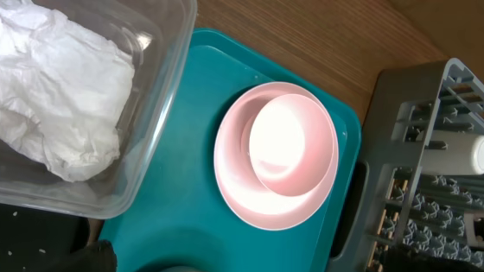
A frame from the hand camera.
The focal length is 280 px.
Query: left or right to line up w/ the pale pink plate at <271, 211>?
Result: Right.
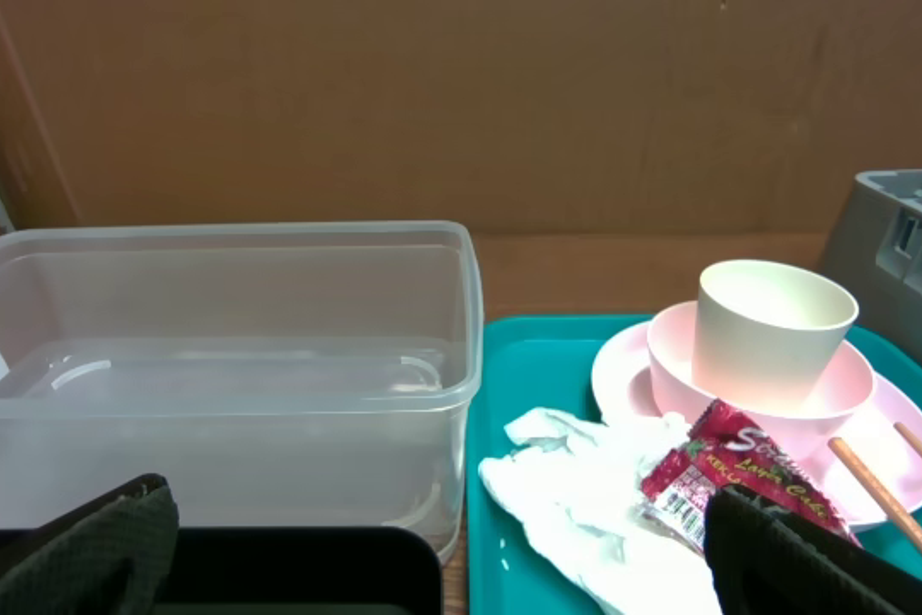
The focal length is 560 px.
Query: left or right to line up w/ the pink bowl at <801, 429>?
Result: Right.
